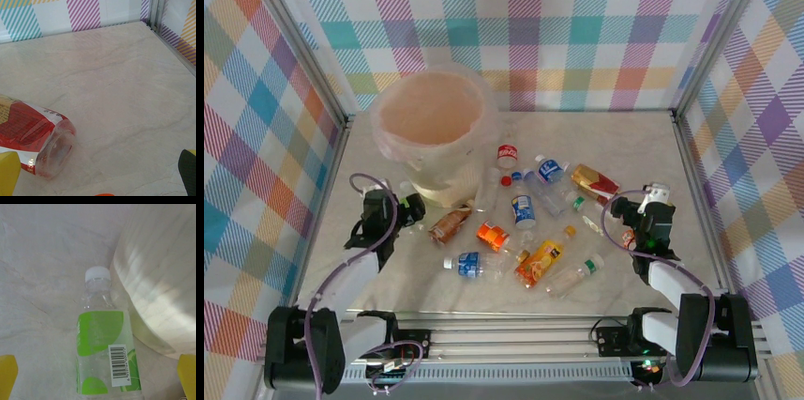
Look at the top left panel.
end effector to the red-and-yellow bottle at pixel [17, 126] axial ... 7.1 cm.
